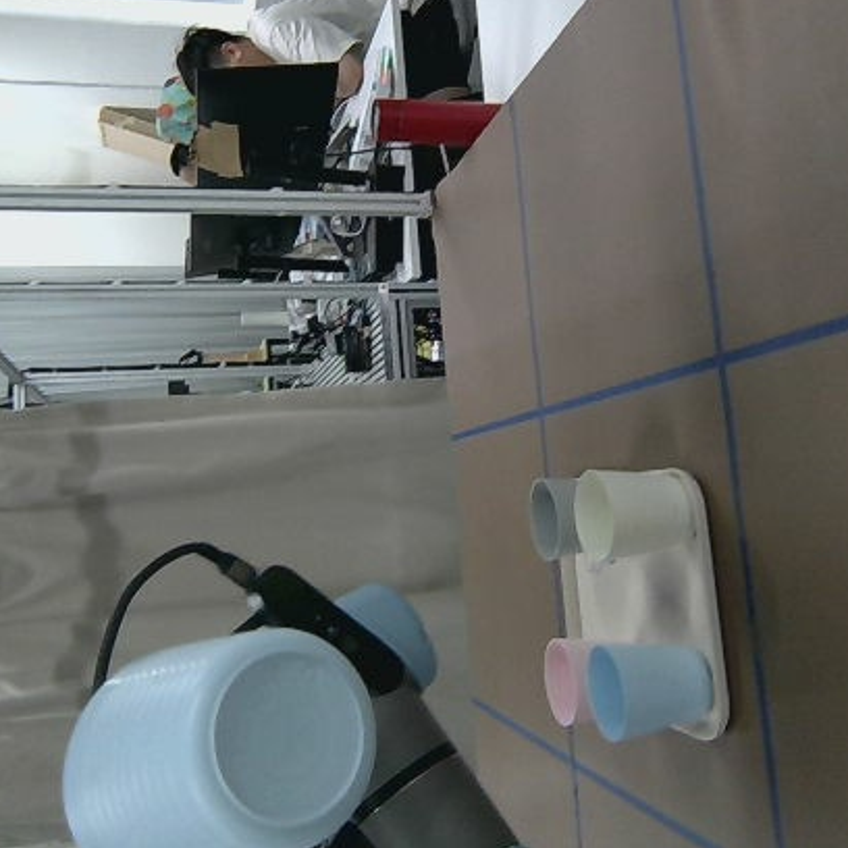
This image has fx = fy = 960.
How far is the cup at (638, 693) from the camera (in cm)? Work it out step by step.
Real size ≈ 10.1 cm
Edge pixels: (589, 693), (711, 693)
Size in the image = 711 - 589 = 122 px
Distance = focal length · real size / size in the image = 960 · 10.1 / 122 = 79.5 cm
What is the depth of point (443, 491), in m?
2.076
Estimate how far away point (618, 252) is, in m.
0.932
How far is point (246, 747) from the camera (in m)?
0.384
